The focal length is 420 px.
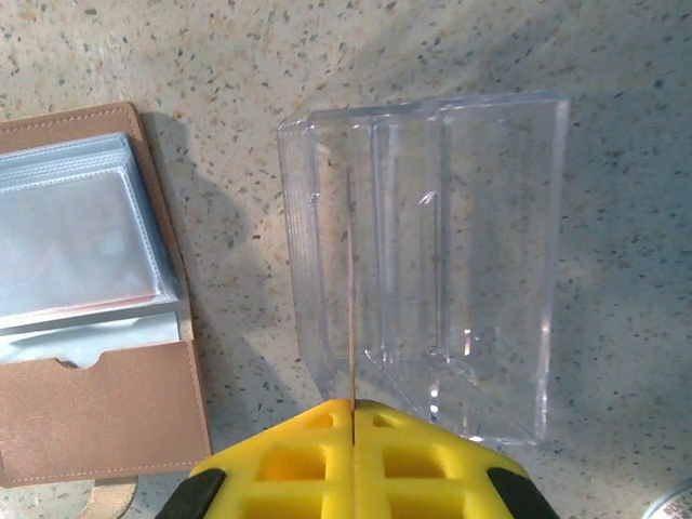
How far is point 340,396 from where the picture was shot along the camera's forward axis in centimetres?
19.8

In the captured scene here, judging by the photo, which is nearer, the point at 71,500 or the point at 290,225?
the point at 290,225

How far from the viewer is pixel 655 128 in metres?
0.161

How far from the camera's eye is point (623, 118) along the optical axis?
0.161 meters

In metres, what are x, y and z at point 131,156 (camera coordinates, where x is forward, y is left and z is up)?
(0.164, 0.084, 0.042)

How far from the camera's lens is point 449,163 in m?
0.168

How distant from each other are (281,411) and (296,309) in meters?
0.054

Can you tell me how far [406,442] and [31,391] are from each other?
19.6 cm

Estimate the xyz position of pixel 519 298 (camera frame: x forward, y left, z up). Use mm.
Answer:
(183, -75, -15)

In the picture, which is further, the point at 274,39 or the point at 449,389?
the point at 449,389

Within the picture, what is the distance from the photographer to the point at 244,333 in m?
0.193

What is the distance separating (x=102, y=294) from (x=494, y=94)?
0.578ft

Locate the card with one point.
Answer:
(351, 281)

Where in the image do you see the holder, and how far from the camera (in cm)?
[88, 292], 17.4 cm

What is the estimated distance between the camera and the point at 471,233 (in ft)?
0.576

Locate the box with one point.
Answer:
(476,216)

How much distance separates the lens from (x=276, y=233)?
179 millimetres

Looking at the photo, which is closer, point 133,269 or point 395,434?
point 395,434

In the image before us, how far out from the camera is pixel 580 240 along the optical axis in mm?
175

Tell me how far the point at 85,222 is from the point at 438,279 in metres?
0.145
